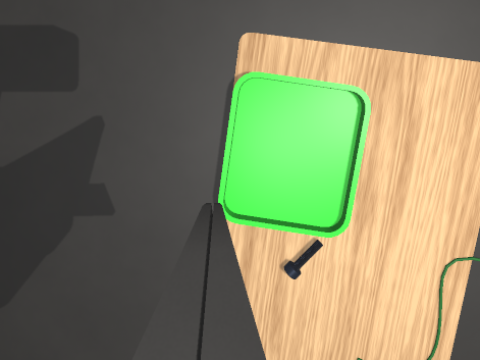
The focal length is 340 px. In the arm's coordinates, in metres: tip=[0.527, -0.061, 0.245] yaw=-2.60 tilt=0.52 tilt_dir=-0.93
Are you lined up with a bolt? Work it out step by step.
Bolt: at (302, 260)
Going straight down, the gripper lands at: (249, 124)
Error right in the picture ≈ 0.055 m
Error up in the picture ≈ -0.155 m
Picture right, in the arm's axes = (cos(yaw), sin(yaw)) = (cos(-2.60), sin(-2.60)) = (-0.857, -0.516)
Picture up, in the arm's axes = (-sin(yaw), cos(yaw)) = (0.516, -0.857)
Move = error right · picture right + error up · picture up = 0.055 · (-0.857, -0.516) + (-0.155) · (0.516, -0.857) = (-0.127, 0.104) m
New position = tip + move = (0.527, -0.061) + (-0.127, 0.104) = (0.400, 0.043) m
Distance to move = √((-0.127)² + 0.104²) = 0.164 m
Lined up (within 0.02 m)? 0.164 ≥ 0.02, so no
